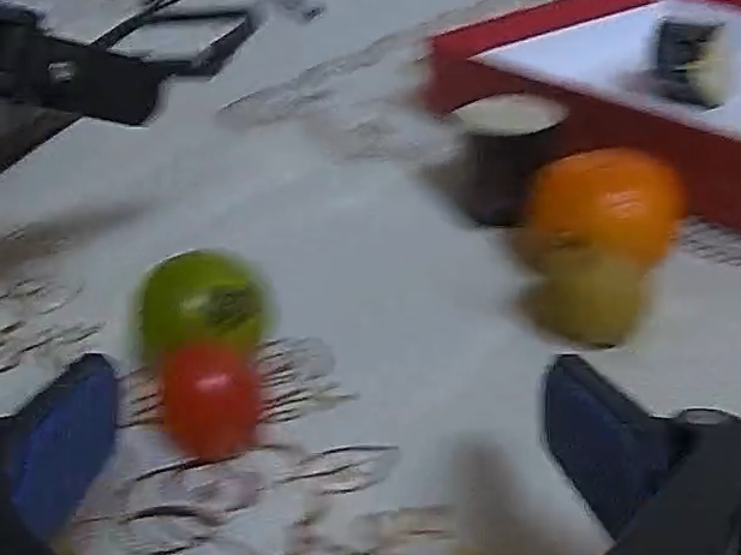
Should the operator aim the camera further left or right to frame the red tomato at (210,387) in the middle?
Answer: Left
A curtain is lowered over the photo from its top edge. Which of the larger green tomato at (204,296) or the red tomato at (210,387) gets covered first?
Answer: The larger green tomato
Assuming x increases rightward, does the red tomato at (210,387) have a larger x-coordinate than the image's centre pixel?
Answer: No
